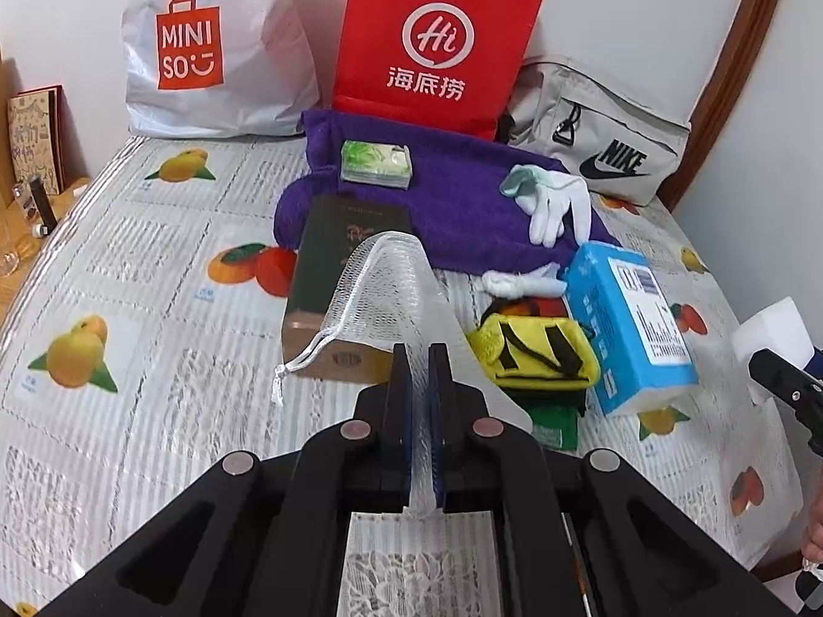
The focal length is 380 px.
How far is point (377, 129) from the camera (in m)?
0.449
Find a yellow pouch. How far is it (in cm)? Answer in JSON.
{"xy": [536, 348], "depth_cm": 27.8}
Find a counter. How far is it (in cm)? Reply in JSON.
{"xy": [136, 225], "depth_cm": 28.2}
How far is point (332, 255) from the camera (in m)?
0.238
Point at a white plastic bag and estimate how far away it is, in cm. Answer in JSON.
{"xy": [217, 12], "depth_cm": 26.8}
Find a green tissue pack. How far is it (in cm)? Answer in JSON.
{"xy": [375, 163], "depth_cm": 39.0}
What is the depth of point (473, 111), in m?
0.466
